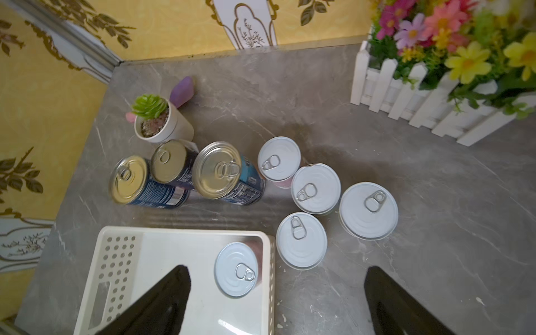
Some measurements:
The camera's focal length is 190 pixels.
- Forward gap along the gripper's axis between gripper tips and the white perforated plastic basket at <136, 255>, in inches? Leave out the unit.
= 8.7
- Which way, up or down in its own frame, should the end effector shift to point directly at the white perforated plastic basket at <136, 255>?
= down
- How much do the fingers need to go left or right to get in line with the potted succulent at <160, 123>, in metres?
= left by 0.237
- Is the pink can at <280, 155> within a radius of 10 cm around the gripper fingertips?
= No.
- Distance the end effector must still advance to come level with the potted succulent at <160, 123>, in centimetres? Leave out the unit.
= 32.4
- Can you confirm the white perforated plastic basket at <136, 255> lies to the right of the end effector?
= No.
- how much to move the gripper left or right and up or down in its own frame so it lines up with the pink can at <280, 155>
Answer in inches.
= right by 0.4; down by 1.5
